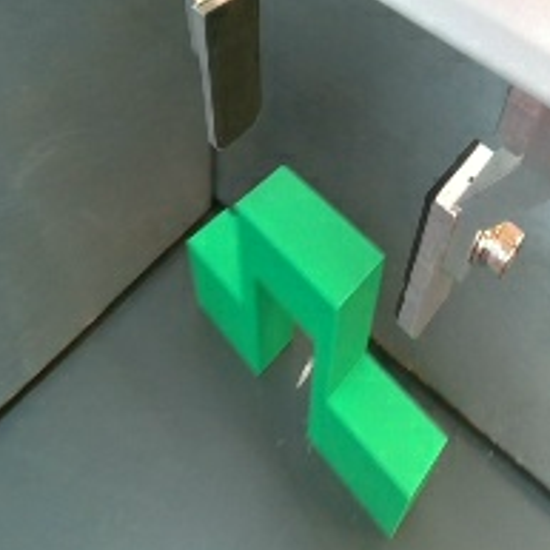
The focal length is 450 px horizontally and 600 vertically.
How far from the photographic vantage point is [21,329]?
26.0cm

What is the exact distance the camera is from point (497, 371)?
240 millimetres

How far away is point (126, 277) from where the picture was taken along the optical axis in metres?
0.296

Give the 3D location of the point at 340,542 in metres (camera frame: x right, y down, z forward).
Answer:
(0.034, 0.103, 0.224)

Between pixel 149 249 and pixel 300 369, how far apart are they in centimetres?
11.9

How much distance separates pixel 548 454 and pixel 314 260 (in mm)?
154

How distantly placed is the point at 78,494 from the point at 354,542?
0.147 meters

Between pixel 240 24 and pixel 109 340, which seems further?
pixel 109 340

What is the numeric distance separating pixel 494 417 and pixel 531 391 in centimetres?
2.2

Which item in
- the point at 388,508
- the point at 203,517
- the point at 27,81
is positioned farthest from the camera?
the point at 27,81

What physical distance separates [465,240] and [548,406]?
0.162 meters

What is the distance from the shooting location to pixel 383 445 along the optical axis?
20.2cm

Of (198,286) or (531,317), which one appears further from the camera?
(198,286)

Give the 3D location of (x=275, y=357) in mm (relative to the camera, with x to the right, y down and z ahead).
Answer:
(0, 39, 278)

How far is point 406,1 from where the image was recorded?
7.7 centimetres

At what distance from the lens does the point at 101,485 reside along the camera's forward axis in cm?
24.0

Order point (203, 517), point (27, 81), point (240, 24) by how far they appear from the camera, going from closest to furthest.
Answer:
point (240, 24) → point (203, 517) → point (27, 81)

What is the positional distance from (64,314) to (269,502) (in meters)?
0.150

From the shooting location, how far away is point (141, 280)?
1.017ft

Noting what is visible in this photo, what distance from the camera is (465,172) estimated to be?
4.31 inches

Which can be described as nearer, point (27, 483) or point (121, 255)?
point (27, 483)

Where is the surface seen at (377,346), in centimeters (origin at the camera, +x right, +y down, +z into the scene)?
(6.5, 3.4, 27.9)

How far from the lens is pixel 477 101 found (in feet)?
0.825
